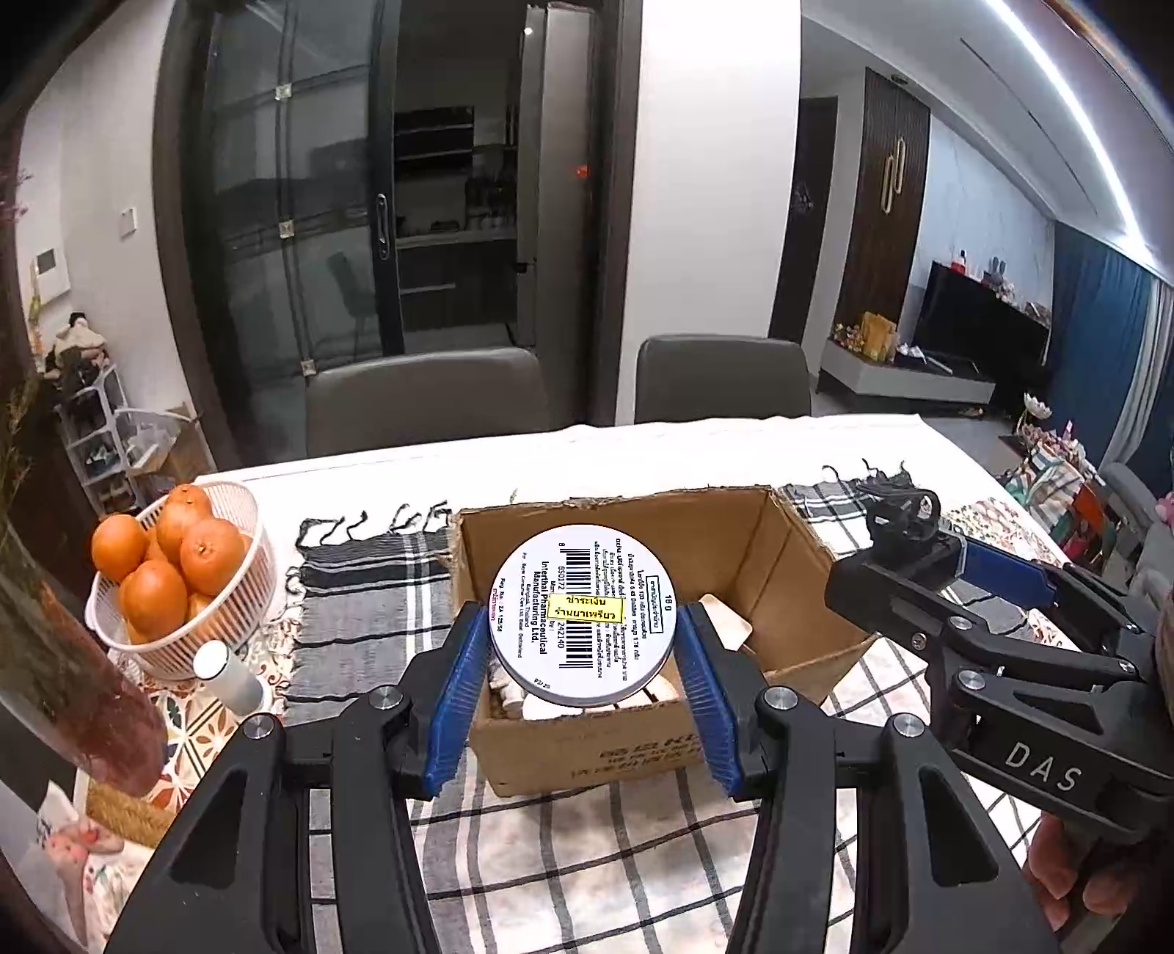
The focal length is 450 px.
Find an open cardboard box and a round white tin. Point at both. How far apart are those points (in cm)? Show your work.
Open cardboard box: pixel (793, 543), depth ≈ 29.7 cm
Round white tin: pixel (584, 615), depth ≈ 11.4 cm
Offset across the image ≈ 15.1 cm
Depth offset = 29.7 − 11.4 = 18.3 cm
Distance = √(offset across the image² + depth offset²) = √(15.1² + 18.3²) = 23.7 cm
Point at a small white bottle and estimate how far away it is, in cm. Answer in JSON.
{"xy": [228, 675], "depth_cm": 25.3}
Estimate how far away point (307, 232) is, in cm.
104.7
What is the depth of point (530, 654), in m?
0.108
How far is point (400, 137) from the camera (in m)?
2.247
